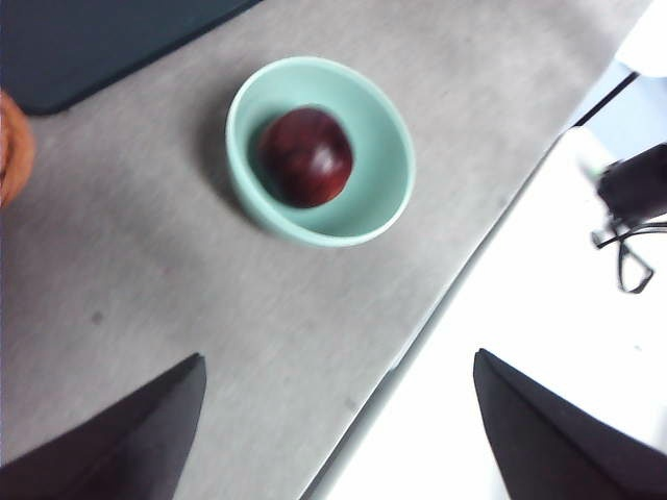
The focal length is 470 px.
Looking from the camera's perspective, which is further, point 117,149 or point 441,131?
point 441,131

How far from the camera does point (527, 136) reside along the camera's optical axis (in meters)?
0.452

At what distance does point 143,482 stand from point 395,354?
9.90 inches

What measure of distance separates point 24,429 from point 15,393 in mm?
18

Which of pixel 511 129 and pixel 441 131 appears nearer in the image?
pixel 441 131

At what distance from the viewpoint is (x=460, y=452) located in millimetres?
330

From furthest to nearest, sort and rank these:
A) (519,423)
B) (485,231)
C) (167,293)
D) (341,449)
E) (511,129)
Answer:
(511,129), (485,231), (341,449), (167,293), (519,423)

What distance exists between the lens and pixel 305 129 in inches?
11.03

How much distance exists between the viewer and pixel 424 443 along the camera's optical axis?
32.0cm

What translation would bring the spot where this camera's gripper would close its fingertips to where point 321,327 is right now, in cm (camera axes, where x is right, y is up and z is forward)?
(-1.4, -2.1, 18.8)

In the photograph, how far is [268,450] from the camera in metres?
0.277

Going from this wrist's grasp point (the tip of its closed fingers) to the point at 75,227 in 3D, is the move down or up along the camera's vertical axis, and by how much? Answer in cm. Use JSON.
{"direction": "up", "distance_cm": 4.2}

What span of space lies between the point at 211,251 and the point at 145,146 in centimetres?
7.7

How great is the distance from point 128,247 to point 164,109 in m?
0.095

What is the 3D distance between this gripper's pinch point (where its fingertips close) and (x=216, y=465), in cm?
18.0

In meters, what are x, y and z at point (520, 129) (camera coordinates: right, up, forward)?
(0.170, 0.115, 0.450)

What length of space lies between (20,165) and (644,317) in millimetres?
506

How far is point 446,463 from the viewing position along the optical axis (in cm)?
32.3

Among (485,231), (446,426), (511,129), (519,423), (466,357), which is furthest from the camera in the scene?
(511,129)

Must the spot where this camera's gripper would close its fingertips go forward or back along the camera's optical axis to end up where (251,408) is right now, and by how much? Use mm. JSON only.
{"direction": "forward", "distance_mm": 156}

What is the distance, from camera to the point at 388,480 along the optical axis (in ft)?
0.991

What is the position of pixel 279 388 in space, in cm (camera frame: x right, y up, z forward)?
(-3.7, -8.4, 28.9)

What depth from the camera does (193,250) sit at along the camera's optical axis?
11.40 inches

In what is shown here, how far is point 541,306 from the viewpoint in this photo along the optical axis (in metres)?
0.400

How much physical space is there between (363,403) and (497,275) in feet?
0.525

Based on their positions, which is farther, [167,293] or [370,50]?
[370,50]

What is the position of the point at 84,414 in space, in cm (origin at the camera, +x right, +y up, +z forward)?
(-13.1, -8.4, 24.4)
